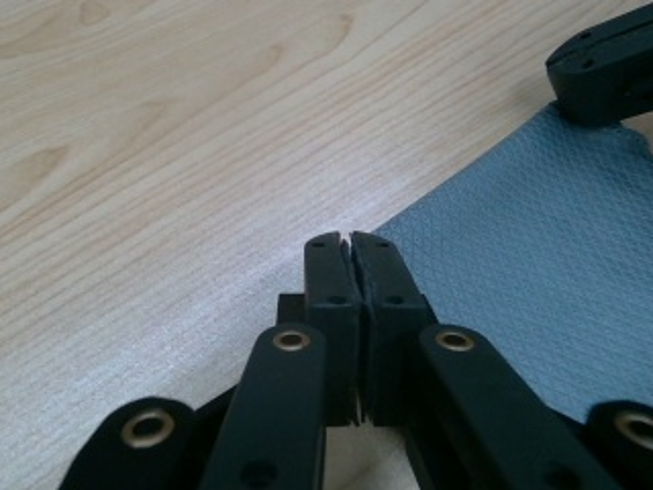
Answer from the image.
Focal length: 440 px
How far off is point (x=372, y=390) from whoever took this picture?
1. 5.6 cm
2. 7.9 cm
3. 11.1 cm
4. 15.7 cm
2
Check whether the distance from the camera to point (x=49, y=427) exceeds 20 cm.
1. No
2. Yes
1
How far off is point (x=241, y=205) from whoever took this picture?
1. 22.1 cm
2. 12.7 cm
2
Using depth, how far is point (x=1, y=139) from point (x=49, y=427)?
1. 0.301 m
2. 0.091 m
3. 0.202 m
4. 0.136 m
2
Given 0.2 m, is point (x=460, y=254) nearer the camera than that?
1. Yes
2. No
1
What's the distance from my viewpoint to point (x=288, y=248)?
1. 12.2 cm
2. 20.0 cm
1
